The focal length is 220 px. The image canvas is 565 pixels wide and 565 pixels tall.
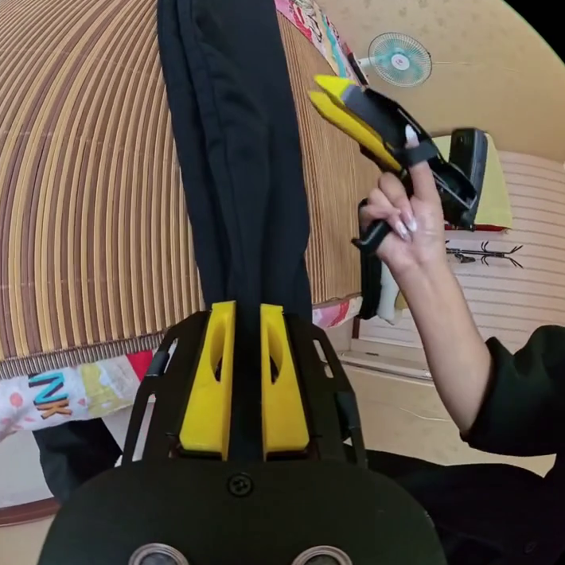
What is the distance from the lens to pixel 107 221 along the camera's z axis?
0.507 feet

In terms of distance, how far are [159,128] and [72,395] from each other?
276mm

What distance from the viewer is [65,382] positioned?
0.111 metres

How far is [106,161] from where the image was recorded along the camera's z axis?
0.148 m

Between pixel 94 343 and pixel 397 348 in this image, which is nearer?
pixel 94 343

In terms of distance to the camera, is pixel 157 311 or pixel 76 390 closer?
pixel 76 390

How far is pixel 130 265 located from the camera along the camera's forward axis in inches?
6.85

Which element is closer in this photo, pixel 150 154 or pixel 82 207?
pixel 82 207

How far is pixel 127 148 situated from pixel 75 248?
0.110 metres

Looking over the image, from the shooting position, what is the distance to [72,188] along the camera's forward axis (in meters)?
0.125

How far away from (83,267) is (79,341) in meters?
0.063

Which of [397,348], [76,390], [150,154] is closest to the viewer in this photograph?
[76,390]

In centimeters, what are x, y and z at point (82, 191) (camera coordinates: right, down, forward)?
(-16.3, -8.5, 13.3)

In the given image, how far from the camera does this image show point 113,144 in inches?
5.95

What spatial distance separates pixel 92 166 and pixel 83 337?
0.496ft

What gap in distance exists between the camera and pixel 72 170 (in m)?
0.122

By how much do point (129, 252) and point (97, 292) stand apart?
47 mm

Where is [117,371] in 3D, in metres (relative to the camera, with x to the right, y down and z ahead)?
(-0.146, 0.076, 0.153)

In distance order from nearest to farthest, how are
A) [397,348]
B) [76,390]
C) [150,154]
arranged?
[76,390], [150,154], [397,348]

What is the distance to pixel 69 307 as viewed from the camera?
0.127 metres

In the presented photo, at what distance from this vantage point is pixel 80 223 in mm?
135

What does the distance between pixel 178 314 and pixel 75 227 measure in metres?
0.133

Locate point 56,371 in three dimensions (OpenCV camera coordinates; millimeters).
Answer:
(-179, 65, 108)
